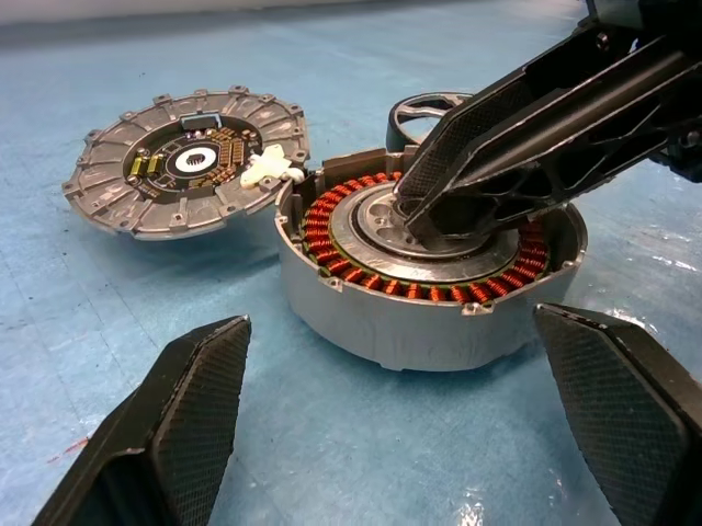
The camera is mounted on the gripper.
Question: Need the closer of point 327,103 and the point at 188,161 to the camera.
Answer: The point at 188,161.

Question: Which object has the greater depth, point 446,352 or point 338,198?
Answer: Point 338,198.

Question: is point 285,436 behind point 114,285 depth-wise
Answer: No.

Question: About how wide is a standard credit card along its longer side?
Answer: A standard credit card is about 8.6 centimetres along its longer side.

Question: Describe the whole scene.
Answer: An open grey motor housing with a ring of copper windings sits on a shiny blue surface, and a black mechanical finger reaches into its centre. A round metal cover with a circuit board lies to its left, with a small white piece on its edge. Two more black gripper fingers show at the bottom corners.

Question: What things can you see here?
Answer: I can see an open round motor housing with copper coils, a round metal cover with a circuit board, a white plastic piece, a dark ring-shaped object, black robotic gripper parts and a blue surface.

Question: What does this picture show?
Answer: It shows black gripper fingers around an opened electric motor with copper coils on a blue surface.

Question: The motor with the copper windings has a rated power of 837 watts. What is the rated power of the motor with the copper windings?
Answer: The motor's rated power is 837 watts.

